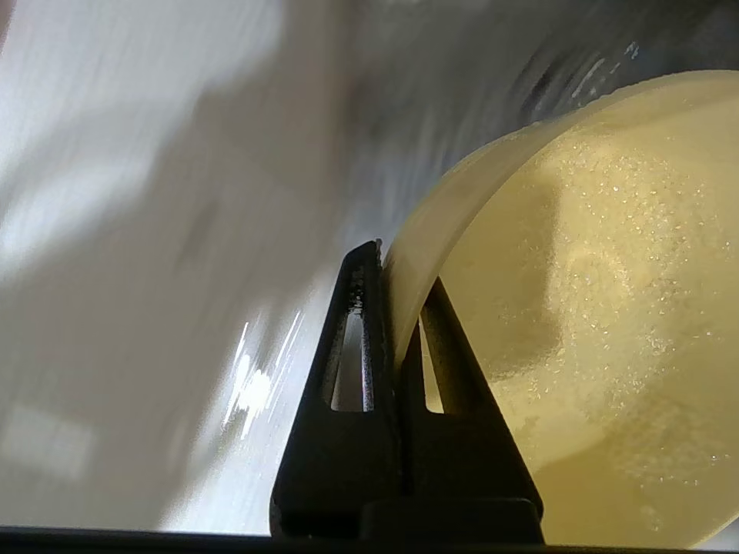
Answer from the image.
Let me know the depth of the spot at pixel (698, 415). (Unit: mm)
~154 mm
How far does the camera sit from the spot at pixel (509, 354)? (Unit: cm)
~16.4 cm
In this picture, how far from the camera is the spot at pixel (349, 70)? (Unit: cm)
~24.0 cm
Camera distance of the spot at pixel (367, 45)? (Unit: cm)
~24.0 cm
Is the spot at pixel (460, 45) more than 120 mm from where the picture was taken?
yes
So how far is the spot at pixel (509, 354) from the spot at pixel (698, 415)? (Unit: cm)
~5.6 cm
